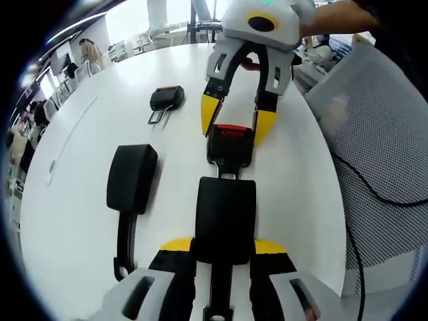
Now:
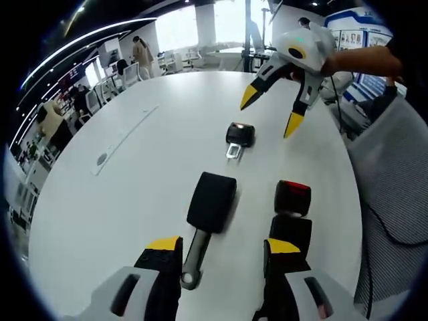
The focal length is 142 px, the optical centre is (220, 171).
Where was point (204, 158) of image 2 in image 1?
[129, 132]
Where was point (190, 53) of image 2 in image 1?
[141, 40]
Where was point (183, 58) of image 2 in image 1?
[134, 46]
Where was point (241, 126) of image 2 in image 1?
[166, 89]
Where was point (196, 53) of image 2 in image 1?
[147, 38]
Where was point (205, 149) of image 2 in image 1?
[132, 123]
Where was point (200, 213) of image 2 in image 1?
[116, 192]
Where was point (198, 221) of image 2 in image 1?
[116, 202]
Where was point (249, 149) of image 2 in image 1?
[177, 111]
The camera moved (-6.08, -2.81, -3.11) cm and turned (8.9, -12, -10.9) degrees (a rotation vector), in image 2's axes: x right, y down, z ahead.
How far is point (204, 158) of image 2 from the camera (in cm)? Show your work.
Same point in image 1: (129, 132)
Lens distortion: too large to triangulate
Depth by eye ≈ 24.8 cm
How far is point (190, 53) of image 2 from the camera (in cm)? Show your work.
Same point in image 1: (141, 40)
Lens distortion: too large to triangulate
Depth by eye ≈ 269.8 cm
